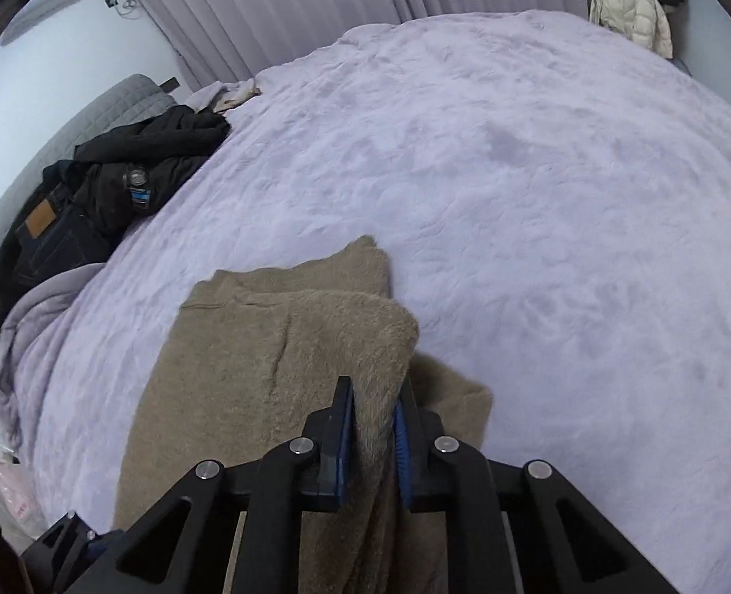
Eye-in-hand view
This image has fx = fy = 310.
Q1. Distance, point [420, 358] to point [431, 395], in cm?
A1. 2.2 cm

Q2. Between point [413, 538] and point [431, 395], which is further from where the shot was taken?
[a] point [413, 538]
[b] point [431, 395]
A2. b

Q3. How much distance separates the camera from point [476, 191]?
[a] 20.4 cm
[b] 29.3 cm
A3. a

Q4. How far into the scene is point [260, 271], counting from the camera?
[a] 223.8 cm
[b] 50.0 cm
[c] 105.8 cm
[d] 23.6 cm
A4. d

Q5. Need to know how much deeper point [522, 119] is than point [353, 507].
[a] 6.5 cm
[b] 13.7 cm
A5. b

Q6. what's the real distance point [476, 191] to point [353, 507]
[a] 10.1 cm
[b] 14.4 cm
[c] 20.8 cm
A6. c

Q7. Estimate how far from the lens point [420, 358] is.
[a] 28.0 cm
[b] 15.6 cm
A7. b

